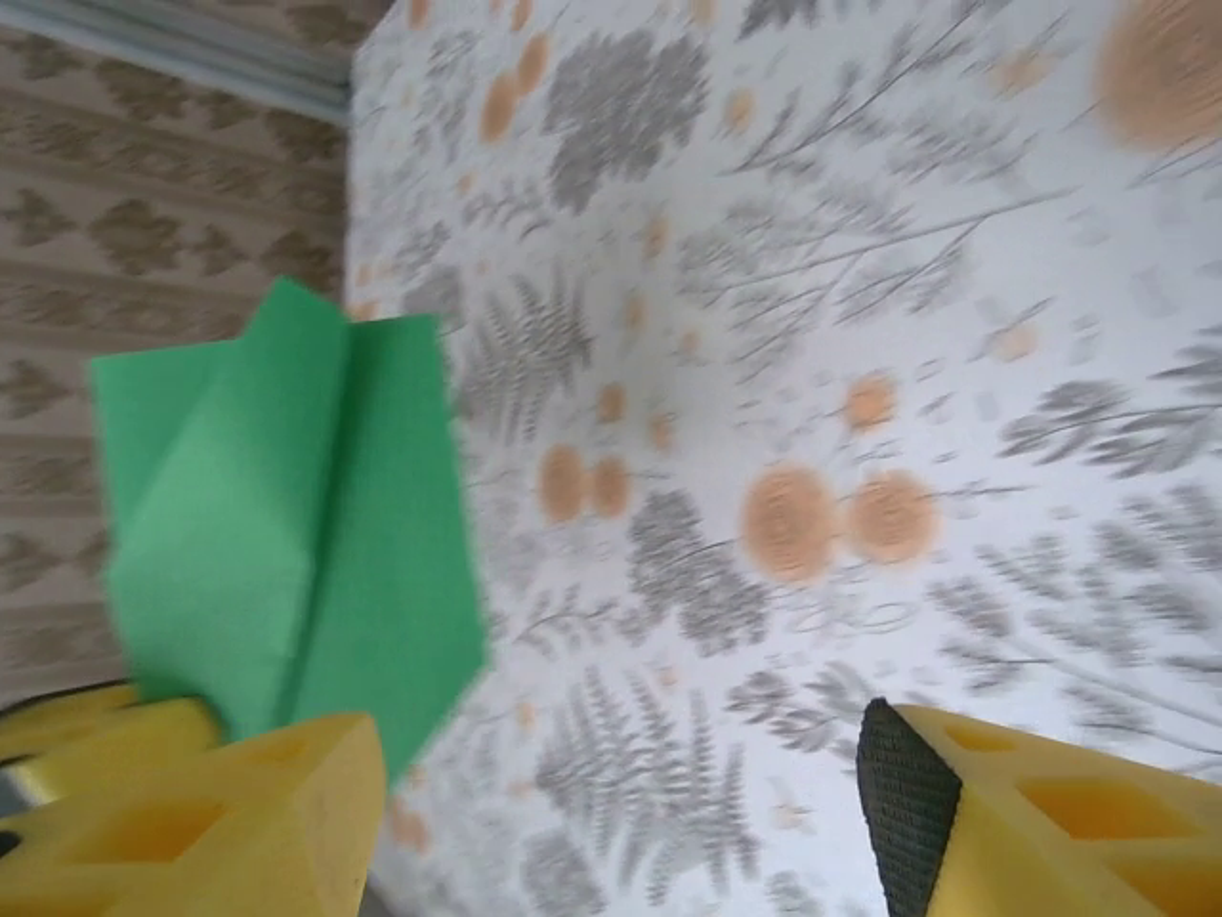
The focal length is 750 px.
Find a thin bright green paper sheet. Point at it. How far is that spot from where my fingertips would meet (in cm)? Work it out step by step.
Where the fingertips would meet: pixel (626, 742), depth: about 9.3 cm
Thin bright green paper sheet: pixel (291, 581), depth: about 19.2 cm
Forward = object depth - fingertip depth = 19.2 - 9.3 = 9.9 cm
Right of the fingertips: about -8.5 cm
Down from the fingertips: about -0.4 cm
Total distance = sqrt(forward^2 + right^2 + down^2) = sqrt(9.9^2 + (-8.5)^2 + (-0.4)^2) = 13.1 cm
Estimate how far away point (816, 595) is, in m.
0.259
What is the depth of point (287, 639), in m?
0.196
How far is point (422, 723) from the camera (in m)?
0.208
